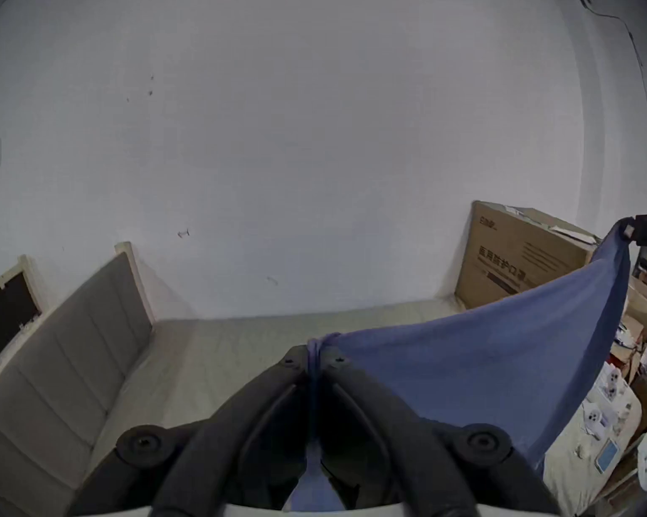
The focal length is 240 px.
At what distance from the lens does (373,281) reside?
3.384ft

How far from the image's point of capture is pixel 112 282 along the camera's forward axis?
62.1cm

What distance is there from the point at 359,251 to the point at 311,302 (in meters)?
0.298

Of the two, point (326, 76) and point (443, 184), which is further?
point (443, 184)

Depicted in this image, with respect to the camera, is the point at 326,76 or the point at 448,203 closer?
the point at 326,76

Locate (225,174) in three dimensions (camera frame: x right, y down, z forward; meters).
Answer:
(-0.334, -0.288, 0.743)

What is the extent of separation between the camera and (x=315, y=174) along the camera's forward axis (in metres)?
0.803

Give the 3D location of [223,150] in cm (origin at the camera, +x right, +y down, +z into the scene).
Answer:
(-33.8, -36.6, 70.6)

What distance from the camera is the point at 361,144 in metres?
0.786

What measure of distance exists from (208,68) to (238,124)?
243 mm

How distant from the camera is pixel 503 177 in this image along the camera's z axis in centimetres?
94.5

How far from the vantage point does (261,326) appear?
3.039 feet

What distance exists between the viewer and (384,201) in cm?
89.3

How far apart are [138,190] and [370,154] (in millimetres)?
878

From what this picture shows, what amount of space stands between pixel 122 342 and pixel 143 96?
0.890m

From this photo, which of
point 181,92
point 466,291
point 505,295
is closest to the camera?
point 181,92

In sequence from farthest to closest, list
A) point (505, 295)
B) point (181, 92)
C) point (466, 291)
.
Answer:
1. point (466, 291)
2. point (505, 295)
3. point (181, 92)

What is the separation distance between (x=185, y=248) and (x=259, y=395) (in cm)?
90.7

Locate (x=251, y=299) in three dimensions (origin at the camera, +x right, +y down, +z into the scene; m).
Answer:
(-0.300, 0.172, 0.958)

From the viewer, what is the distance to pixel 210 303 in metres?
0.933

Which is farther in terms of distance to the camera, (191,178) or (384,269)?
(384,269)

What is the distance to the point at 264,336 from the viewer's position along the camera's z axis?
34.57 inches

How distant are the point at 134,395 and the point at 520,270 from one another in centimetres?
145.4
